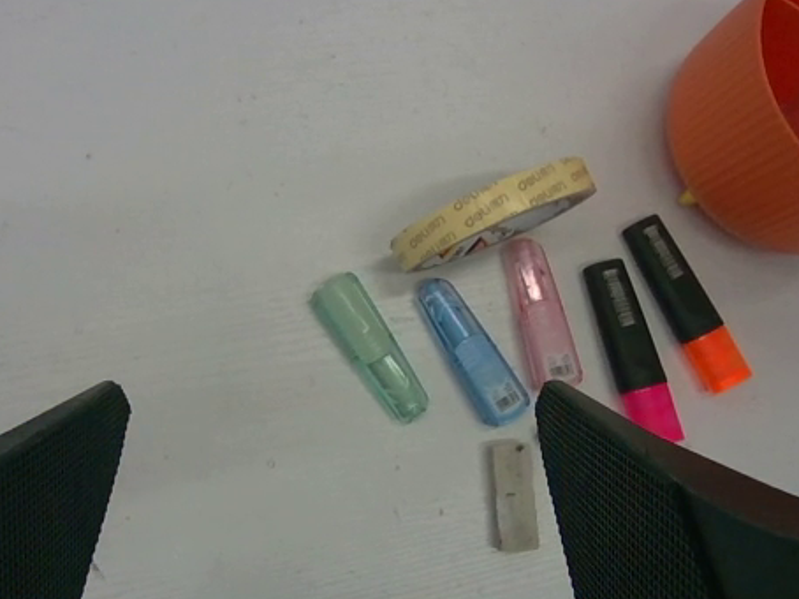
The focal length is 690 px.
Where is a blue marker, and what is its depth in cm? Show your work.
Pixel: (500, 399)
Edges: (430, 281), (513, 420)
Span in pixels = √((513 - 430)² + (420 - 281)²) = 162 px
Physical span ≈ 8.5 cm
Distance from the camera = focal length · physical span / span in pixels = 690 · 8.5 / 162 = 36.2 cm
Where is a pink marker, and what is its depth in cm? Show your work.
Pixel: (548, 339)
Edges: (516, 318), (562, 307)
Span in pixels = √((562 - 516)² + (318 - 307)²) = 47 px
Physical span ≈ 2.6 cm
Distance from the camera = focal length · physical span / span in pixels = 690 · 2.6 / 47 = 38.2 cm
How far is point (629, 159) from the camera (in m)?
0.409
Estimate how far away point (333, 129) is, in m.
0.387
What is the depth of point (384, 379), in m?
0.354
